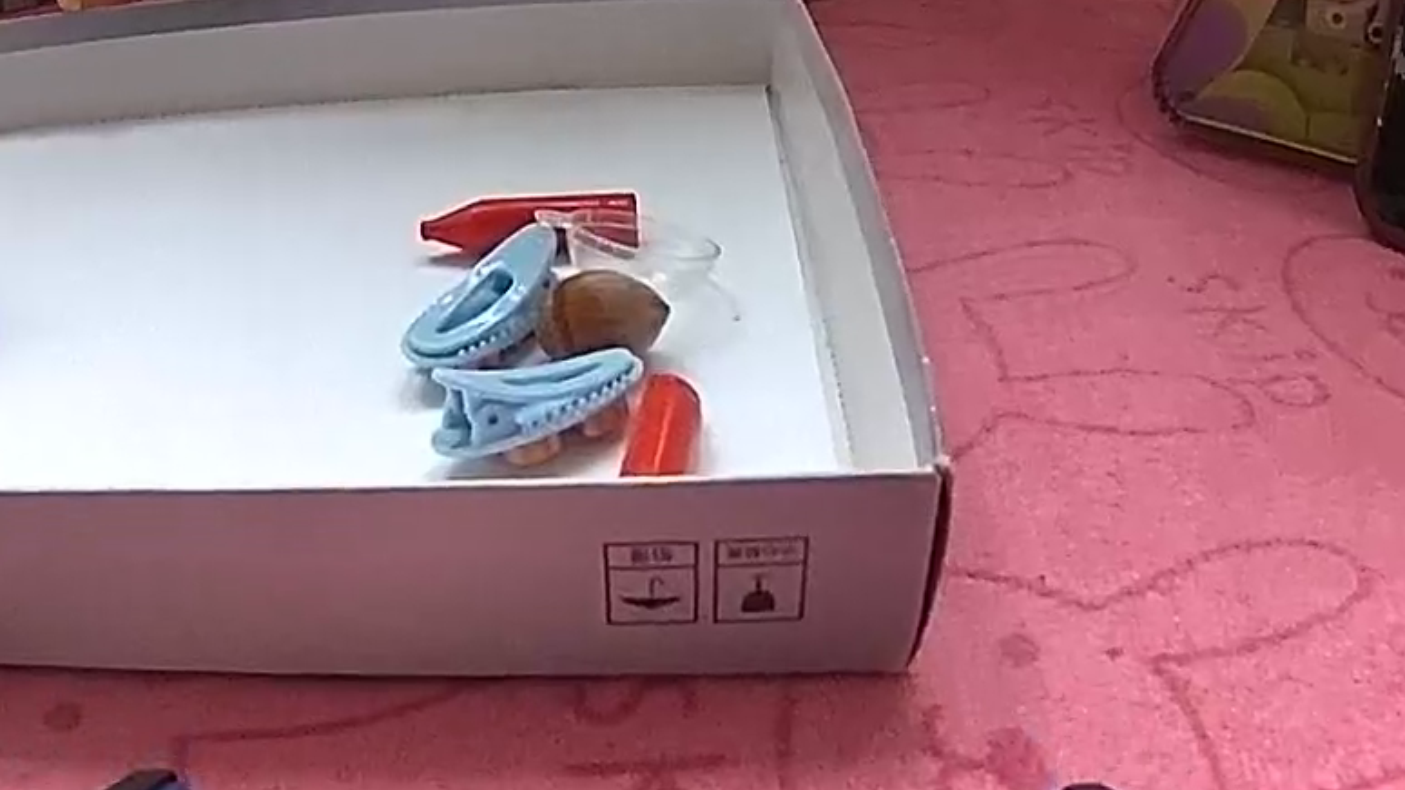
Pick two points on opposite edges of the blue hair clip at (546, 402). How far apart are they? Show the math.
True span ≈ 3.2 cm
Opposite edges: (442, 416), (630, 392)
Span in pixels = √((630 - 442)² + (416 - 392)²) = 190 px
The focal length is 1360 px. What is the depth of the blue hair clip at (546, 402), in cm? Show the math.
Distance from the camera = focal length × true span / span in pixels = 1360 × 3.2 / 190 = 22.9 cm
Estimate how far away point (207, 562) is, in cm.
17.1
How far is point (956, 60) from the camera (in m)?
0.385
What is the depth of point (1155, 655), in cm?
18.6
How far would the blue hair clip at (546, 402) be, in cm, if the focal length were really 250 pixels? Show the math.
Distance from the camera = focal length × true span / span in pixels = 250 × 3.2 / 190 = 4.2 cm
